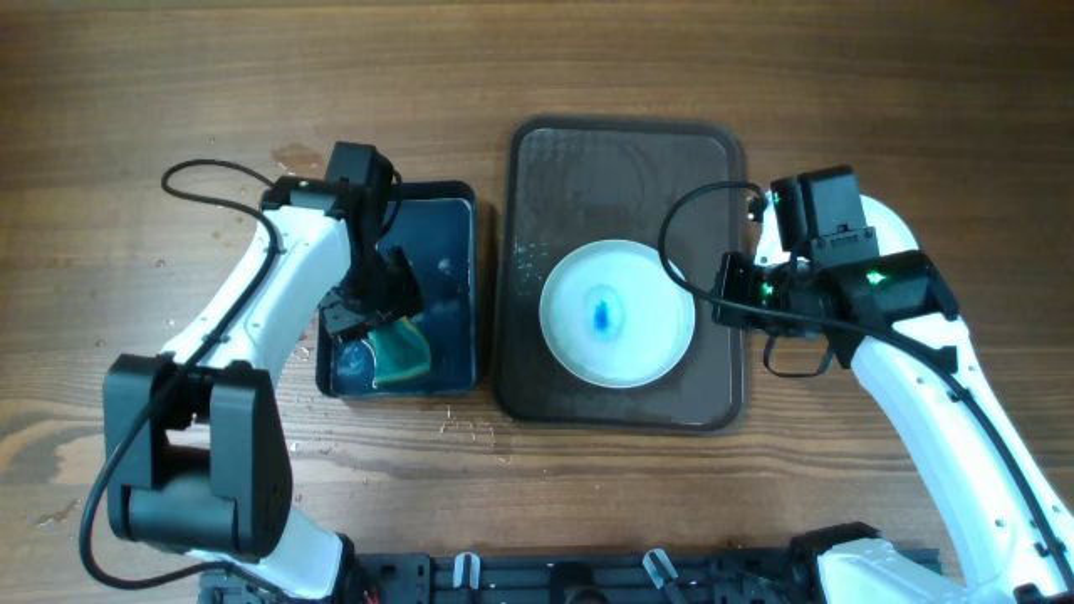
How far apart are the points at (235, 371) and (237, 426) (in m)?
0.03
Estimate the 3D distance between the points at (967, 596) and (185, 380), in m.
0.54
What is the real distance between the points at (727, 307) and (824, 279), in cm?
14.6
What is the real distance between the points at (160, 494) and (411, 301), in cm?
35.4
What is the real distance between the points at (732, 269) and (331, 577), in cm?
44.6
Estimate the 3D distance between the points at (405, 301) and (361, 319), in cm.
4.7
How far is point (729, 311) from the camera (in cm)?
68.5
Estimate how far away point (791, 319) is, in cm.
63.5
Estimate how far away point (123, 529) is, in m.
0.46
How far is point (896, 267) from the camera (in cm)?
52.2
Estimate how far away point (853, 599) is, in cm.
63.0
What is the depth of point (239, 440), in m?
0.44
